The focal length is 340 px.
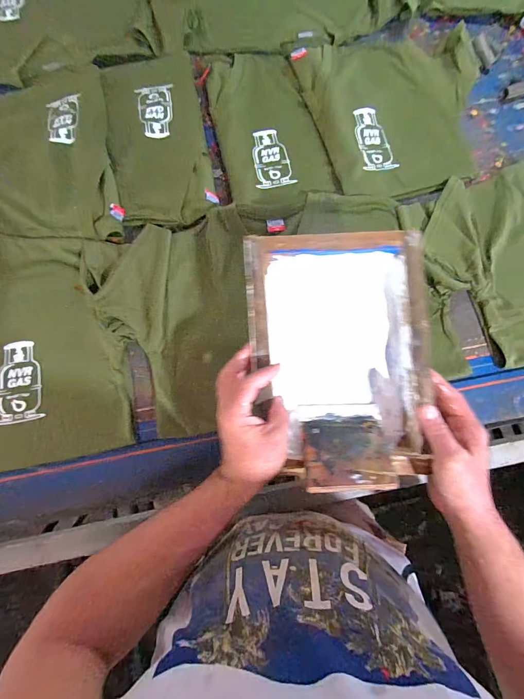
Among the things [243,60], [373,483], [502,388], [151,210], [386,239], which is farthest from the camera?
[243,60]

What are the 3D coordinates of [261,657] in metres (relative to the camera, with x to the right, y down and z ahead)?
(-0.001, 0.247, 0.274)

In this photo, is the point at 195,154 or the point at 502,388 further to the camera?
the point at 195,154

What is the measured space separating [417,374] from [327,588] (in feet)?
0.844

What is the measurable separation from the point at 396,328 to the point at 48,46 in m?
0.896

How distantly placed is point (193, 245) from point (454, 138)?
540 mm

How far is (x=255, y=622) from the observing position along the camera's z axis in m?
0.304

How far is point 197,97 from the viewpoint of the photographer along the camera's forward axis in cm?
66.6

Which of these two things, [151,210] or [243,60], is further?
[243,60]

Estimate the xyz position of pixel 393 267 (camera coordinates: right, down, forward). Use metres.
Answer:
(0.185, -0.115, 0.483)

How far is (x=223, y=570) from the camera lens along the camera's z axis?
1.221 ft

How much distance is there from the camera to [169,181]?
24.10 inches

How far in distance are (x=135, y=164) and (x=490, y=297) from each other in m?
0.654

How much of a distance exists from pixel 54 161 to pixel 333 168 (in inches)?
19.26

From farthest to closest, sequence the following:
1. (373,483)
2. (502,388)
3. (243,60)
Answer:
1. (243,60)
2. (502,388)
3. (373,483)

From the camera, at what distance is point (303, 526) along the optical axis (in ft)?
1.390

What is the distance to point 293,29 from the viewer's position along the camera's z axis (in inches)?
28.48

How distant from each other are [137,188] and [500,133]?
714 millimetres

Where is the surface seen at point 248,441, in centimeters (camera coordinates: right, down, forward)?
(-1.5, 10.5, 38.9)

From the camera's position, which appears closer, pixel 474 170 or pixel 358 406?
pixel 358 406

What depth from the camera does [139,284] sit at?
0.554 metres

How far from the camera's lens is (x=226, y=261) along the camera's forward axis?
0.568m

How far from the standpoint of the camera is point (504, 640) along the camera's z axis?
0.350 m
